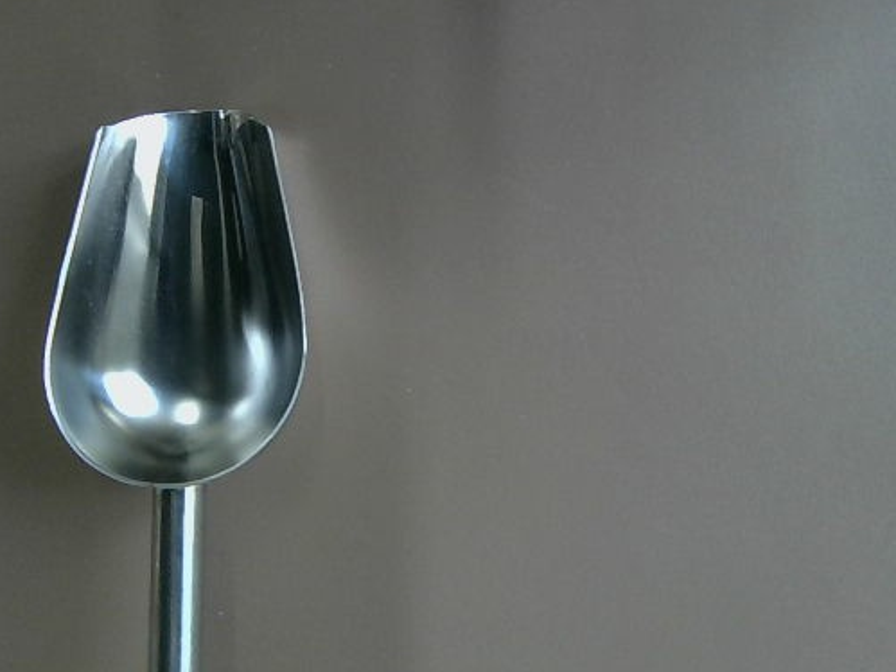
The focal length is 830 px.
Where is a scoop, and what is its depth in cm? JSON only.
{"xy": [176, 340], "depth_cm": 31.5}
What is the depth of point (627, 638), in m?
0.326
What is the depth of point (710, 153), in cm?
32.1
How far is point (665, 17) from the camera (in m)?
0.322
